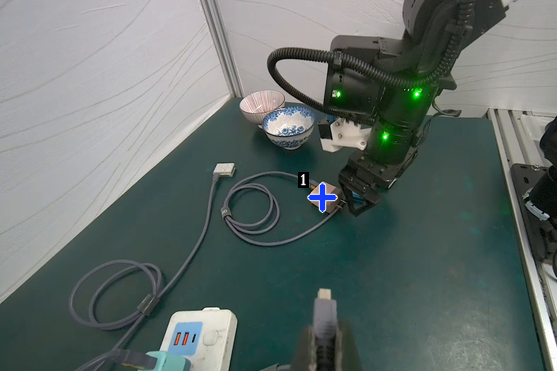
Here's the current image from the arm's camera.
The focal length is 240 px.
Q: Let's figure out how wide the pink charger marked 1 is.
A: Looks like 0.050 meters.
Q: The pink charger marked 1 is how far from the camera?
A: The pink charger marked 1 sits about 0.413 meters away.
